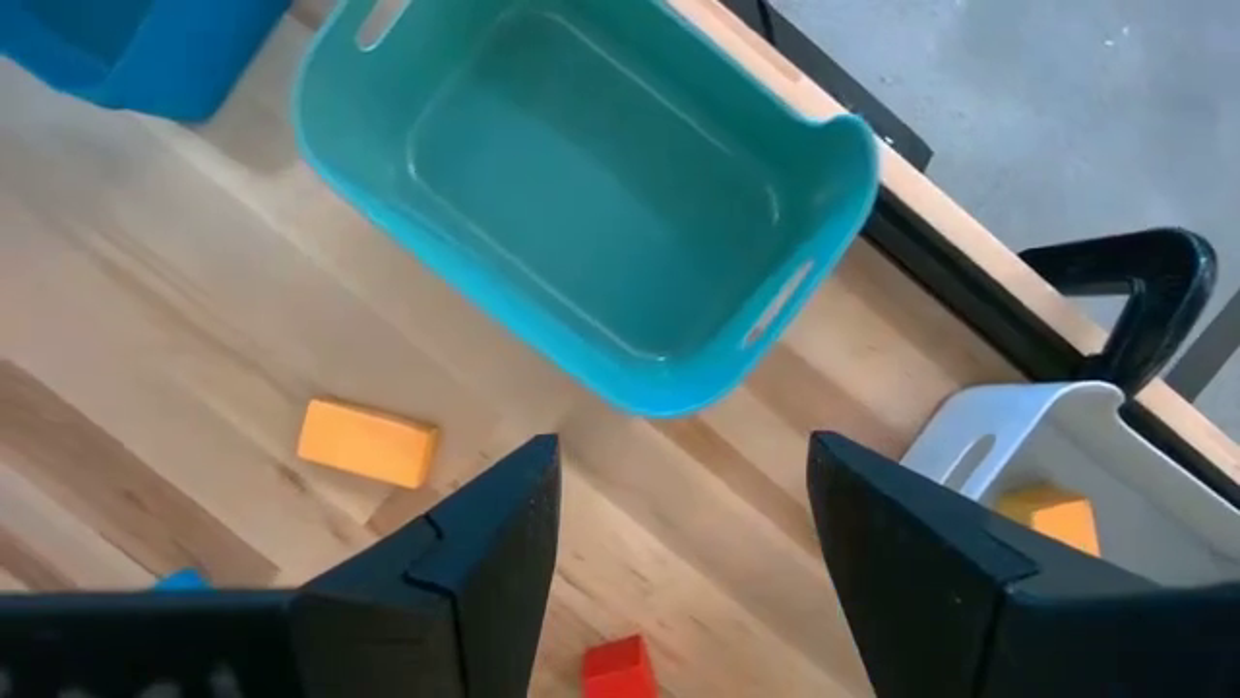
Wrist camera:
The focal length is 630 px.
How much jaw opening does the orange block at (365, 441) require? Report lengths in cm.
3cm
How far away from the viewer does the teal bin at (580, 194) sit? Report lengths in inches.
12in
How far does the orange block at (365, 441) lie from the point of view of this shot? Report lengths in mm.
306mm
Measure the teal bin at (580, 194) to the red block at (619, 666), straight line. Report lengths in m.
0.23m
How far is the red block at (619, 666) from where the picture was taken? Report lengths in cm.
30cm
